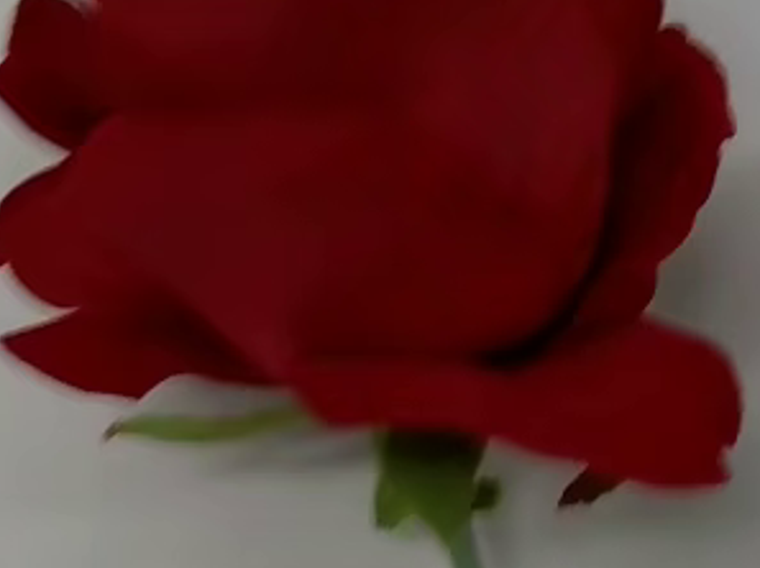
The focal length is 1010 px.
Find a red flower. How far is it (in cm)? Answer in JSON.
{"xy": [405, 126], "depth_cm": 9.2}
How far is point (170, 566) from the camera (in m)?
0.161
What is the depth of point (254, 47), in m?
0.093
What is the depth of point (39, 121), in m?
0.110
